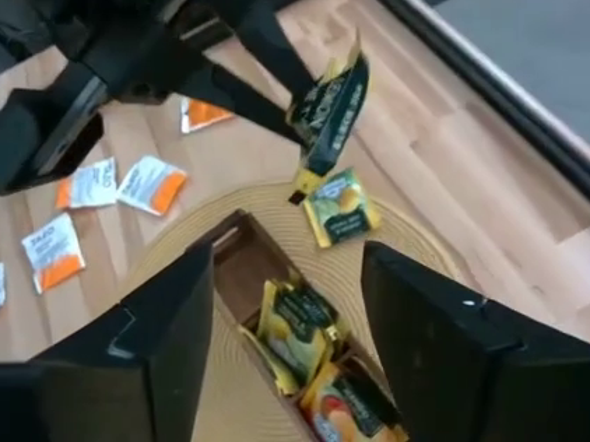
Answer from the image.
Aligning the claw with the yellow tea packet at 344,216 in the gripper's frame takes 8.2 centimeters right and 13.4 centimeters down.
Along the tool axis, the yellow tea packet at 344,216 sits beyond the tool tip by 33.0 centimeters.
